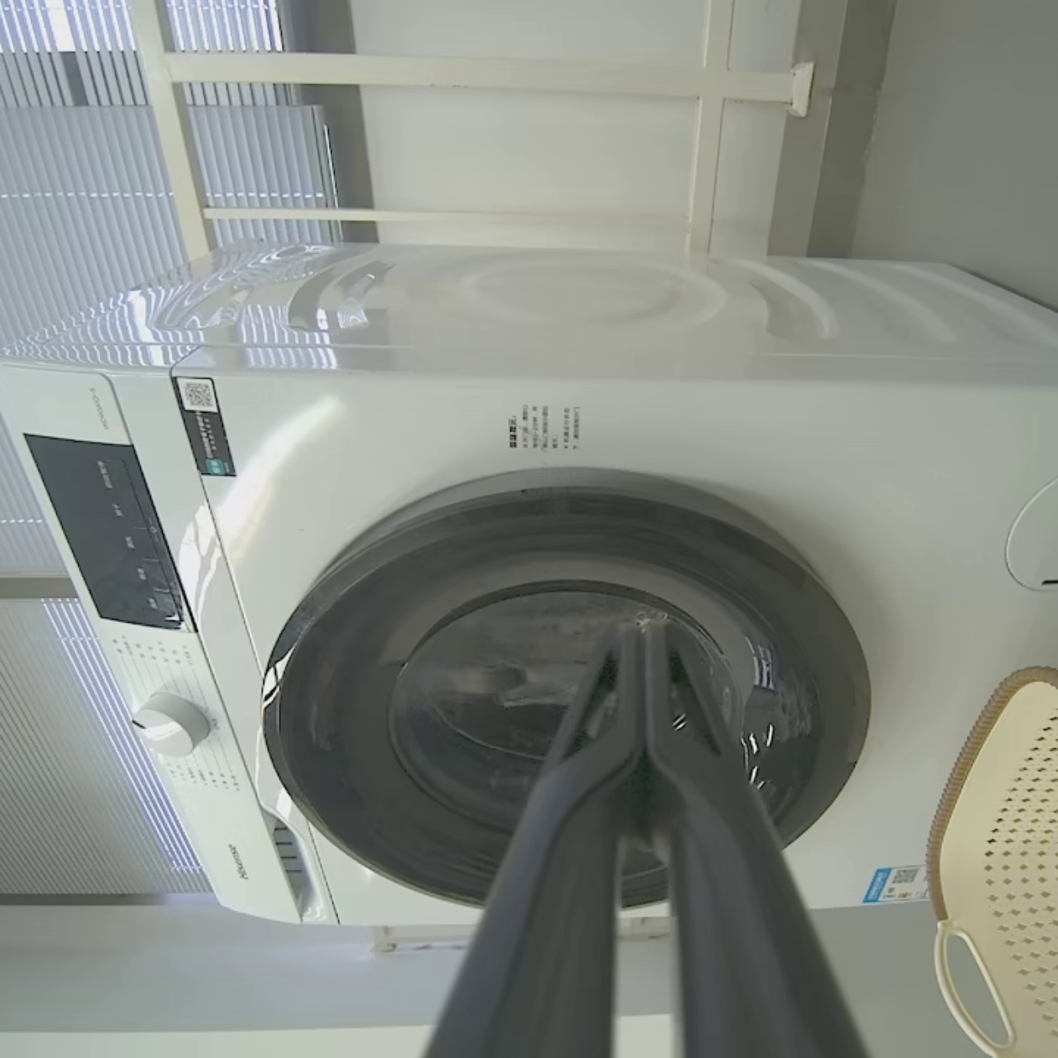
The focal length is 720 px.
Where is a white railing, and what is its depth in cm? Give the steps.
Position in the image: (710, 83)
Edge pixels: (156, 129), (720, 129)
Size in pixels = 720 - 156 = 564 px
Physical size ≈ 76.1 cm
Depth = focal length * physical size / size in pixels = 720 * 76.1 / 564 = 97.1 cm
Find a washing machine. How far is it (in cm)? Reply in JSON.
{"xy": [403, 460], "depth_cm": 44.3}
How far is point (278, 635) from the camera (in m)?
0.513
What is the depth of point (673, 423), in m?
0.440
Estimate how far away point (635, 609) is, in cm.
49.5
